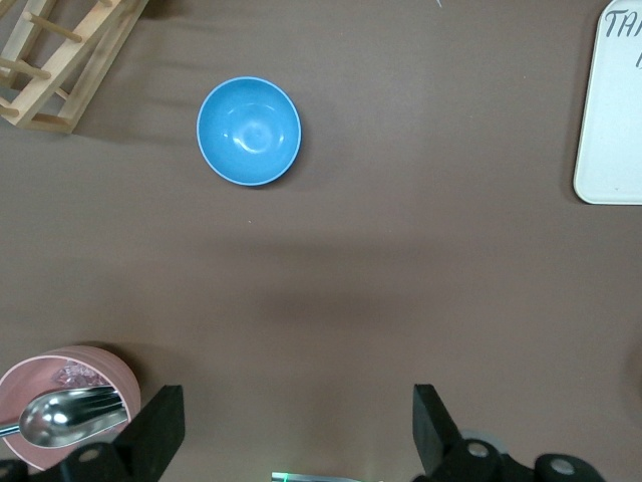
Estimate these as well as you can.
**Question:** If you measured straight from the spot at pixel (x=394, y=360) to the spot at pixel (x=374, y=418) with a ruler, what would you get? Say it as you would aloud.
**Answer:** One hundred eight millimetres

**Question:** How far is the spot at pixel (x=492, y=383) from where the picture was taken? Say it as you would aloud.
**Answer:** Six hundred seventeen millimetres

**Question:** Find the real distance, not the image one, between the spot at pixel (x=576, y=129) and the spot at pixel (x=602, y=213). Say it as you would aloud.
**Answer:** One hundred twenty-eight millimetres

